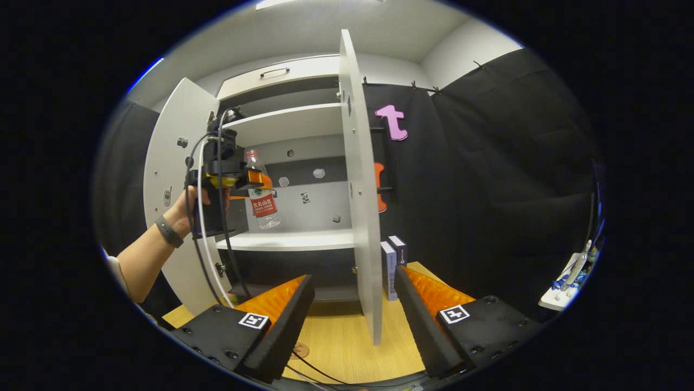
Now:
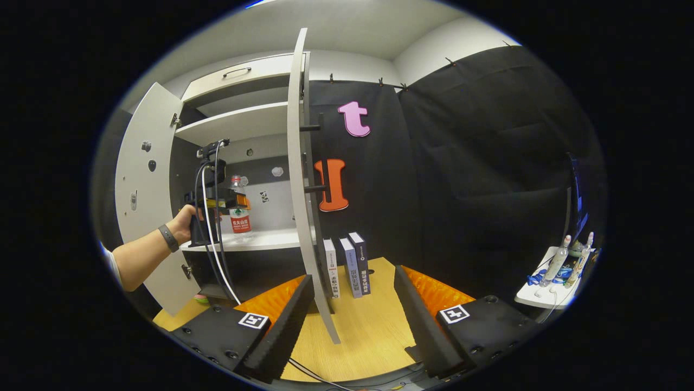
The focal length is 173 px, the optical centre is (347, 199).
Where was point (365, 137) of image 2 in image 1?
[403, 141]
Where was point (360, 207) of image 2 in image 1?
[399, 211]
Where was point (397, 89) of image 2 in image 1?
[430, 92]
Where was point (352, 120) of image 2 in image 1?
[390, 124]
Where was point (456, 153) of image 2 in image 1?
[491, 158]
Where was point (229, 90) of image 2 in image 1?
[268, 91]
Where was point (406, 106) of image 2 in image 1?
[441, 110]
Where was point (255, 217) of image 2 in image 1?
[294, 217]
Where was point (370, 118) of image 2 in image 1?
[407, 121]
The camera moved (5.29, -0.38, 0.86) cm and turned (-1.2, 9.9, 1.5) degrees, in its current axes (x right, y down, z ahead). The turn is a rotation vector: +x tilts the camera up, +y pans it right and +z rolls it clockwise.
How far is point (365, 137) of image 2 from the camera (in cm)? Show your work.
Same point in image 1: (403, 141)
Lens distortion: too large to triangulate
Depth ≈ 98.3 cm
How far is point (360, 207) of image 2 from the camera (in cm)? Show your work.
Same point in image 1: (399, 211)
Lens distortion: small
With the camera's turn undone = (399, 211) rotated by (1.2, -9.9, -1.5) degrees = (368, 206)
Disparity in x = 368 - 360 = 8 px, too small to triangulate
Depth ≈ 97.9 cm
